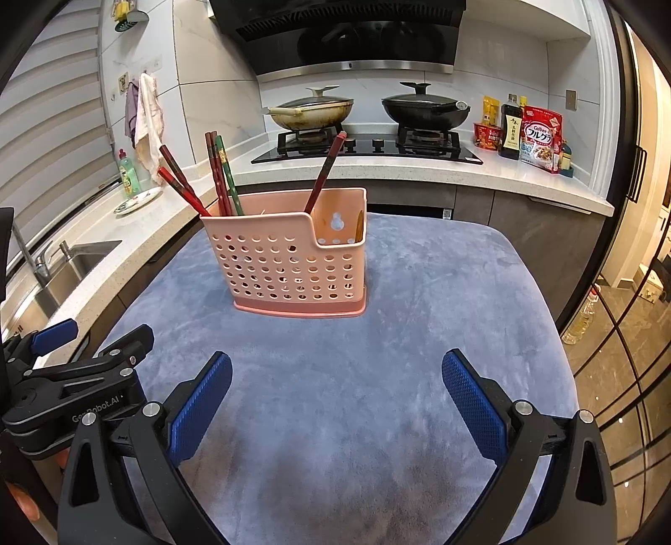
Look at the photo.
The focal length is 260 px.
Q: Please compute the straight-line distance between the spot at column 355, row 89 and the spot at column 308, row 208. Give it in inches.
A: 42.6 in
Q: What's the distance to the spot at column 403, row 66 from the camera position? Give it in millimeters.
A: 801 mm
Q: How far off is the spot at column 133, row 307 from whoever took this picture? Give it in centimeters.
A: 36.6 cm
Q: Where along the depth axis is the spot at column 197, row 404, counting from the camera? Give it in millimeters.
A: 73 mm
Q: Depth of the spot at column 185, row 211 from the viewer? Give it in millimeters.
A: 554 mm
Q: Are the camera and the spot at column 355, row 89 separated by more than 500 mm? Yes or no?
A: yes
